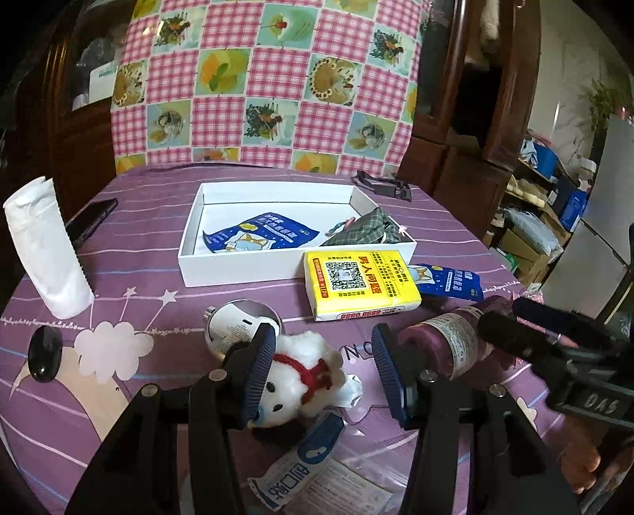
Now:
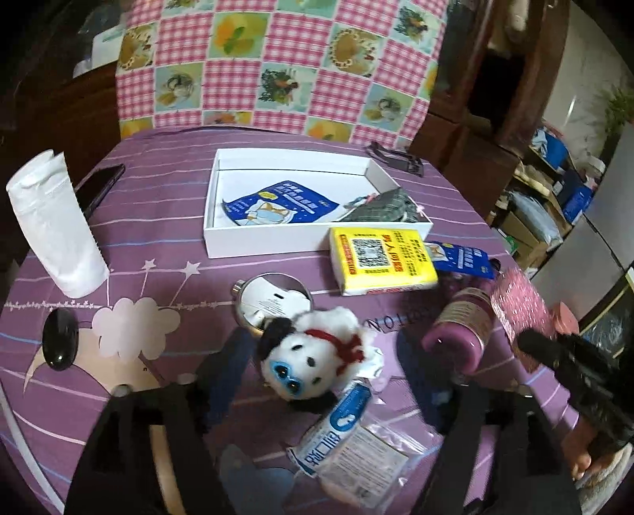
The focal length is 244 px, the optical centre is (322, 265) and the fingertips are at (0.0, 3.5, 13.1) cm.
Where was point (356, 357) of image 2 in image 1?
[323, 383]
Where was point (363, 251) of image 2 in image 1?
[337, 274]
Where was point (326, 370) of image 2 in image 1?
[288, 397]
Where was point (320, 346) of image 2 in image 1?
[281, 370]
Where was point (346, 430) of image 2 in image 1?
[317, 463]
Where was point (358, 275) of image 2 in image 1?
[330, 299]
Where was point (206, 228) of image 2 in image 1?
[181, 256]
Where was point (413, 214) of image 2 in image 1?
[394, 235]
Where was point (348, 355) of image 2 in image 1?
[313, 381]
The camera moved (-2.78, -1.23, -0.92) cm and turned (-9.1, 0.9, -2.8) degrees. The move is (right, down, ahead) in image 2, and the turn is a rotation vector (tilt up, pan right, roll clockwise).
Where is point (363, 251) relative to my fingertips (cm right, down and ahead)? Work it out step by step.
Match in image 1: (337, 274)
Lens distortion: small
With the camera's turn undone = (337, 274) rotated by (9.1, -0.9, 2.8) degrees = (334, 236)
Shift in x = 334 − 363 = -29 px
Pixels from centre = 334 − 322 = 12 px
Depth = (focal length × move right − pixels from centre × move ahead) ÷ shift = (244 × (-2.78) − 12 × (-0.92)) ÷ (-29) = (-678.32 − (-11.04)) ÷ (-29) = -667.28 ÷ (-29) = 23.0 cm
Right of the camera ≈ 4.0 cm
Down from the camera ≈ -1.4 cm
Offset = (right, down, depth) − fingertips = (4.0, -1.4, 23.0) − (0.0, 3.5, 13.1) = (4.0, -4.9, 9.9) cm
Between the fingers? no
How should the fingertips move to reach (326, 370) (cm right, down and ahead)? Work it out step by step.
Match in image 1: (288, 397)
Lens distortion: too large to triangulate
Depth by eye ≈ 14.7 cm
Right of the camera ≈ 0.3 cm
Down from the camera ≈ 6.8 cm
Offset = (right, down, depth) − fingertips = (0.3, 6.8, 14.7) − (0.0, 3.5, 13.1) = (0.3, 3.3, 1.6) cm
Between the fingers? no
